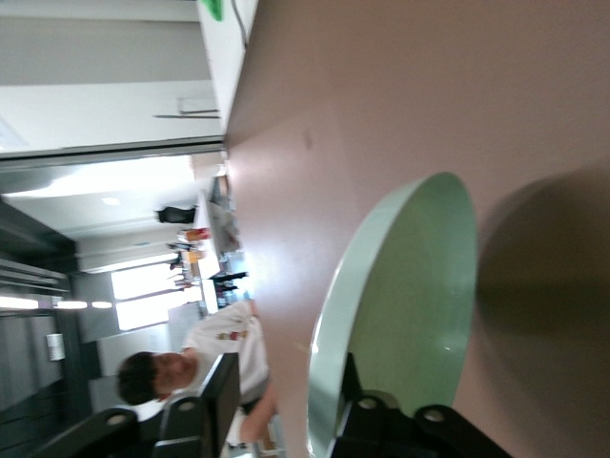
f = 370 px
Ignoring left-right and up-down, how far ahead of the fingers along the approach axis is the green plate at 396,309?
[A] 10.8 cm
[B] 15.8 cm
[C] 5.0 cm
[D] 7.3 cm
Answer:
[C]
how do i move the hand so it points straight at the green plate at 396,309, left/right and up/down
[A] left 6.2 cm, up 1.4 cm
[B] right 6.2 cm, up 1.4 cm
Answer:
[B]
